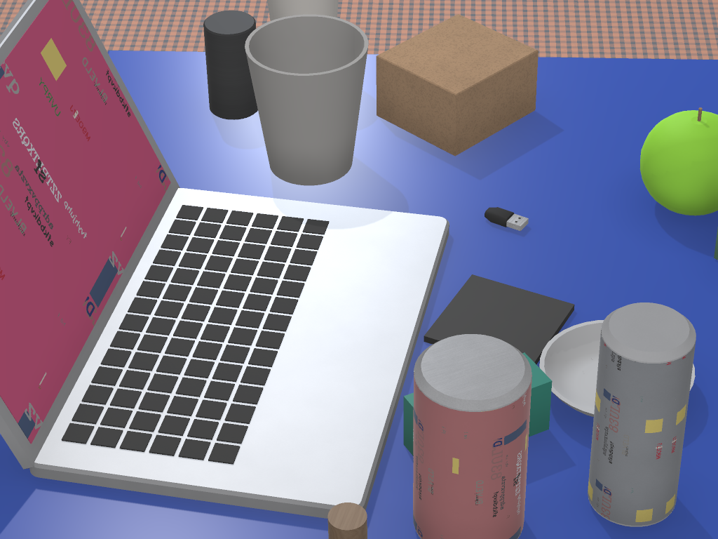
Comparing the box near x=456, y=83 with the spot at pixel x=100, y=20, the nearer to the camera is the box near x=456, y=83.
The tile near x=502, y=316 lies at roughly 1.24 metres from the camera.
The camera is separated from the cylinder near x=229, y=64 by 1.43 metres.
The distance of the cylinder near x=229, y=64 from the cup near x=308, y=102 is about 0.13 metres.
